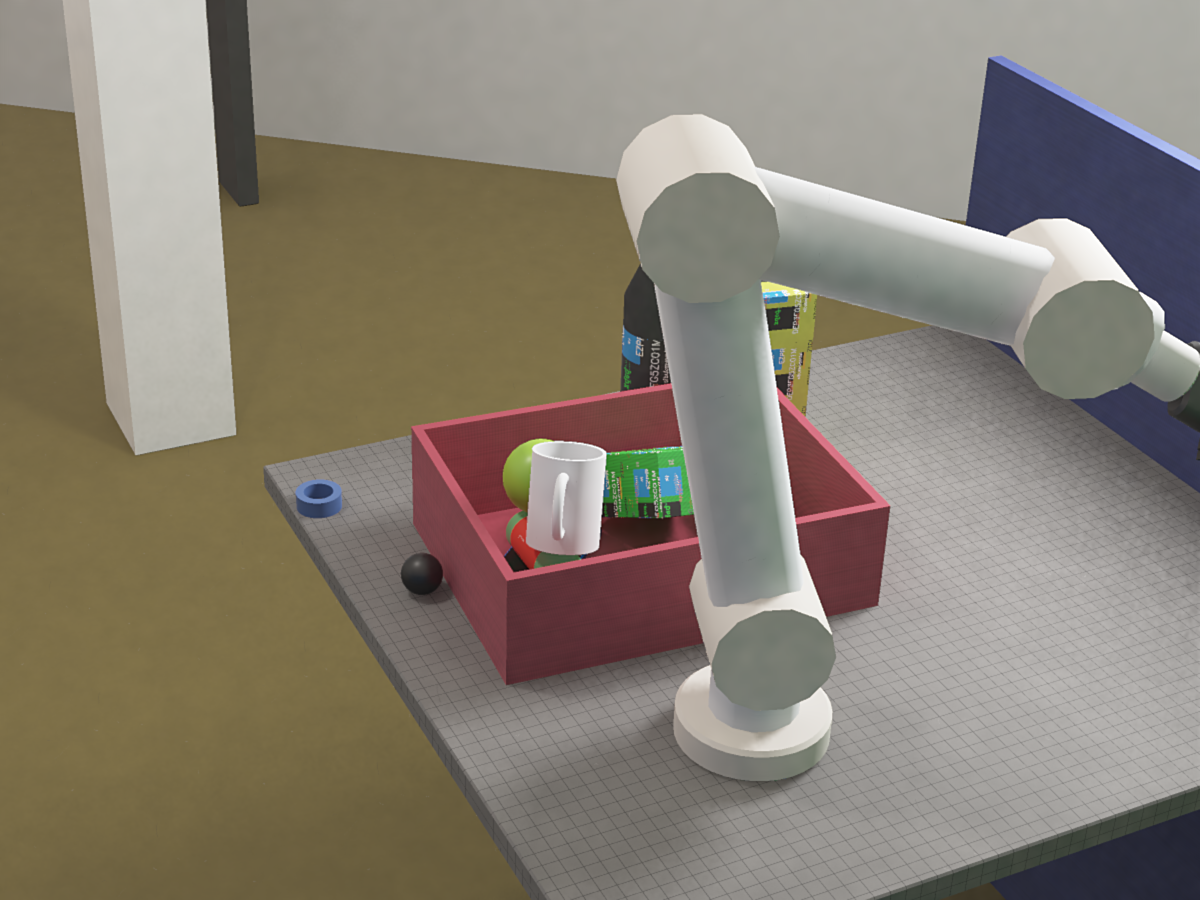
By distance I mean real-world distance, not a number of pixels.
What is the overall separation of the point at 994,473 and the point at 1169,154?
39.9 centimetres

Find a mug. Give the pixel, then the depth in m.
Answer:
(565, 498), 1.914 m

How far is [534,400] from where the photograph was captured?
12.965ft

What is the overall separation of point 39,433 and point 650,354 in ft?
6.404

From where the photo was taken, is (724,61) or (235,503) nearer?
(235,503)

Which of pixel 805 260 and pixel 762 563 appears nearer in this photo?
pixel 805 260

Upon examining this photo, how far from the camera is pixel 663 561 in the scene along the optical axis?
1.879 m

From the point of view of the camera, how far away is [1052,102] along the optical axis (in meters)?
2.320

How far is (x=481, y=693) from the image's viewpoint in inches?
73.60

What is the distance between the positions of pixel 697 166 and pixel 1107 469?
958 mm

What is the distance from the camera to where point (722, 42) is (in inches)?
185.34

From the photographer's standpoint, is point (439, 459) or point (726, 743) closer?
point (726, 743)

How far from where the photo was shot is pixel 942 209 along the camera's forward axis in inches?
188.32

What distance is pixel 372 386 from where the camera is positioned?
398.1cm

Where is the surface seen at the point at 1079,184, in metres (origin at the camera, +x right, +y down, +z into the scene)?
(0.557, -0.309, 2.305)

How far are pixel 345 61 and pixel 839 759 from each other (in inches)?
138.00

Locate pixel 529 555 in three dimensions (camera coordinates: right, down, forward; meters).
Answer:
(-0.070, 0.105, 1.983)

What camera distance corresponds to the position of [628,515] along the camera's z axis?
203.7 centimetres
